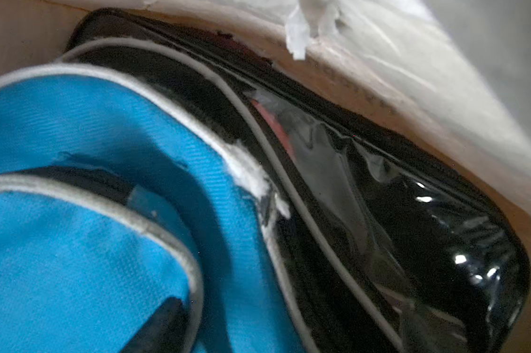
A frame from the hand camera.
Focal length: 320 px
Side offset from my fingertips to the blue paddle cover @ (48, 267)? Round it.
left 0.08 m

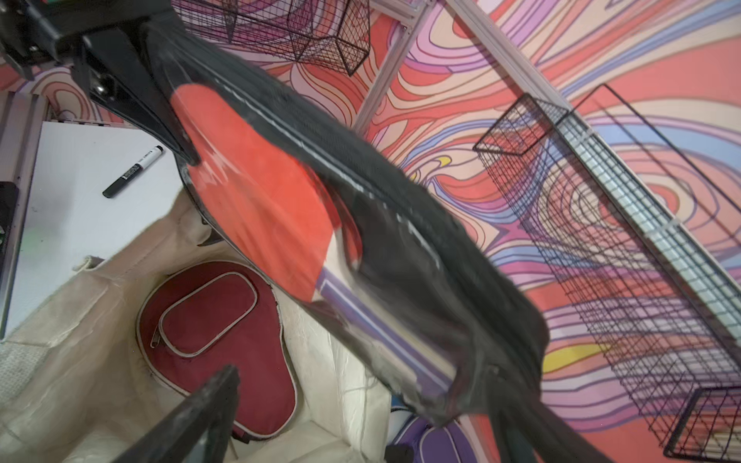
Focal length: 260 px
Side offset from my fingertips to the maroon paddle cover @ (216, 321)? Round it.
left 0.23 m

